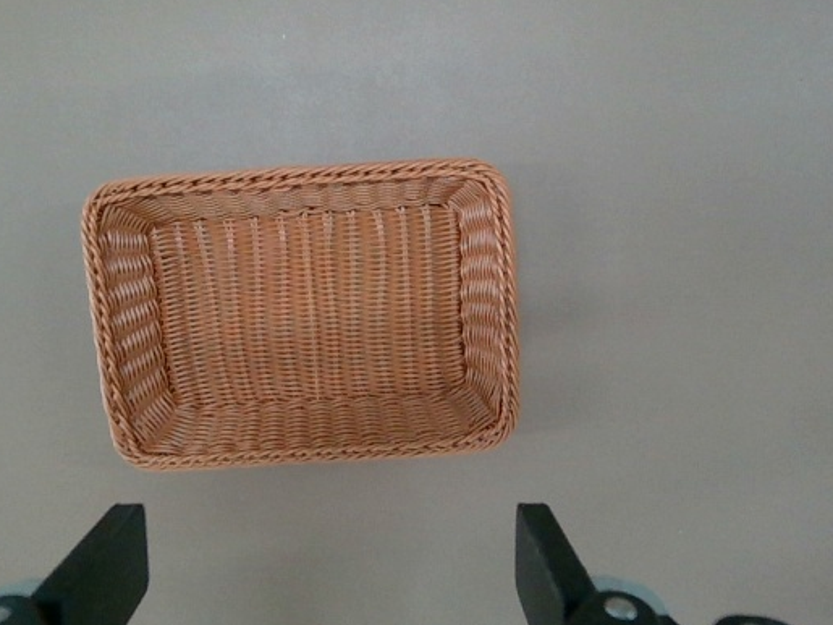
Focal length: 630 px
Estimate the distance between the fingertips and the orange-brown basket at 293,314. No need to be exact.

16 in

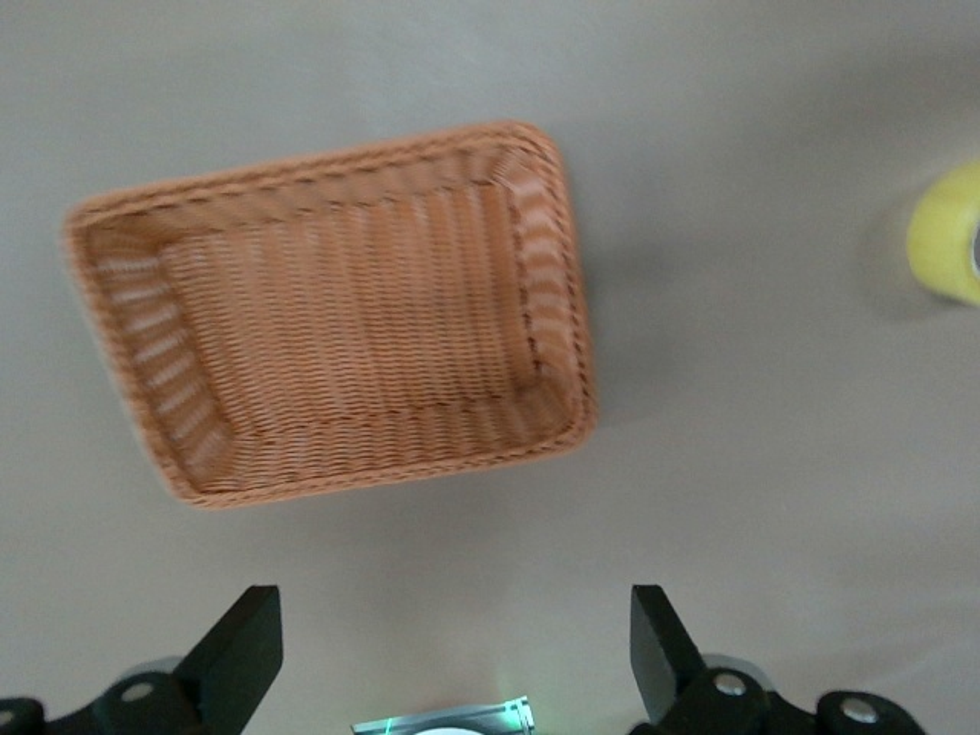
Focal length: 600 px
Estimate the distance between the fingertips and the orange-brown basket at 356,317. No need to be exact.

14 in

